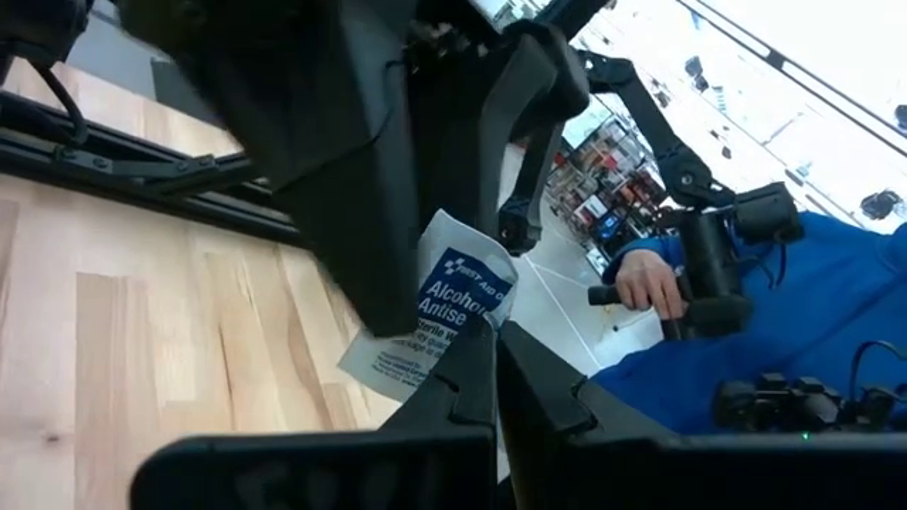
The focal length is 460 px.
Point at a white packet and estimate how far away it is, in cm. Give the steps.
Pixel: (468, 271)
Edge pixels: (386, 395), (489, 238)
Apparent size = sqrt((489 - 386)^2 + (395 - 238)^2) = 188 px
True size ≈ 4.5 cm
Depth = focal length * true size / apparent size = 460 * 4.5 / 188 = 11.0 cm
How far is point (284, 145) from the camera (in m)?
0.086
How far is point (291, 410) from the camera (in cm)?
36.9
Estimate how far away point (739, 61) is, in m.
3.408
